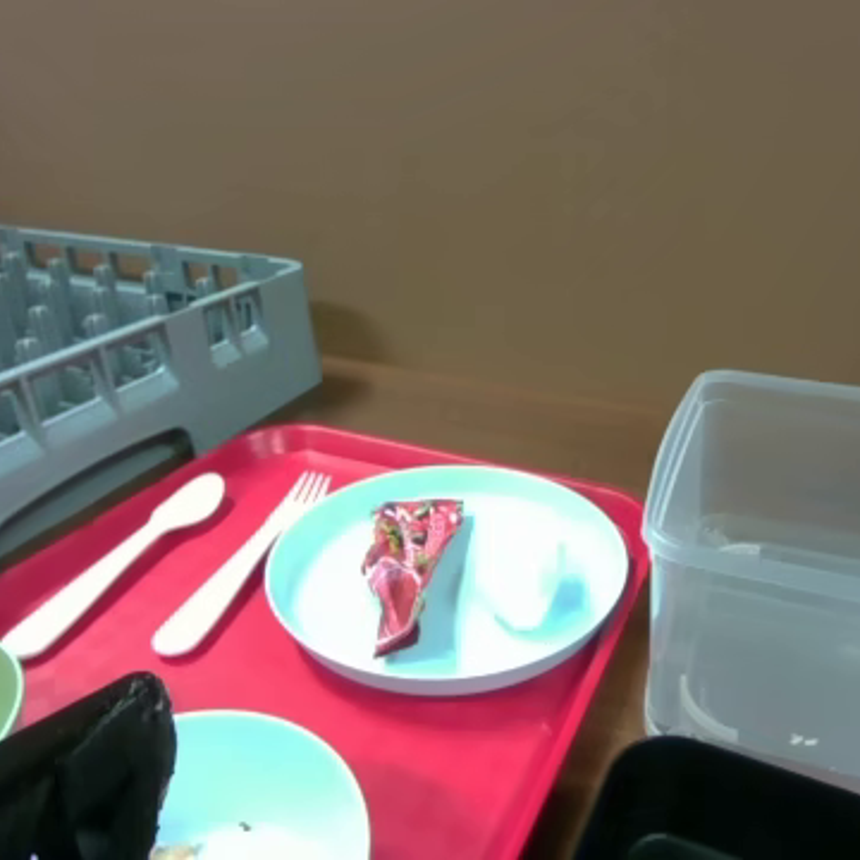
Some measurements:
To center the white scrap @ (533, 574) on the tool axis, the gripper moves 0.7 cm to the left and 16.5 cm down.
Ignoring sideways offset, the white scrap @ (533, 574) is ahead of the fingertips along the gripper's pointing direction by 26.2 cm.
